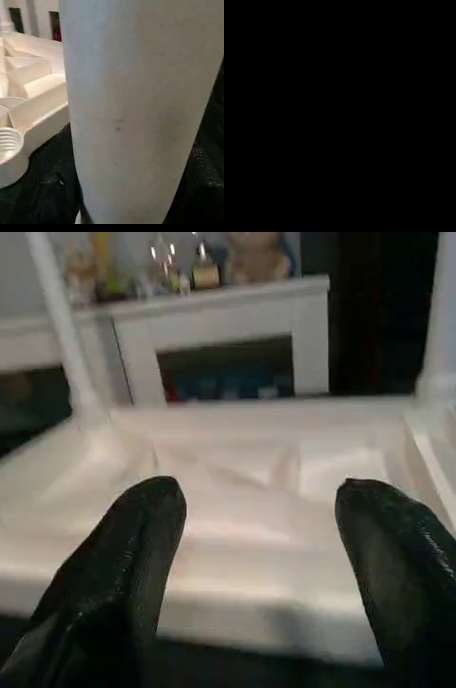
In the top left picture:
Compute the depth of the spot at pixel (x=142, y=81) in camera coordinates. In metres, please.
0.048m.
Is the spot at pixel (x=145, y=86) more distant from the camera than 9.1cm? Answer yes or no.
No.
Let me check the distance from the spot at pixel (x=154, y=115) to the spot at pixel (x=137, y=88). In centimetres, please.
0.9cm.
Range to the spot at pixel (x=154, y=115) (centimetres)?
5.2cm.
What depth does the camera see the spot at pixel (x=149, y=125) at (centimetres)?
5.4cm.
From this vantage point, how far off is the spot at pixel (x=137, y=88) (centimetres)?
4.8cm.
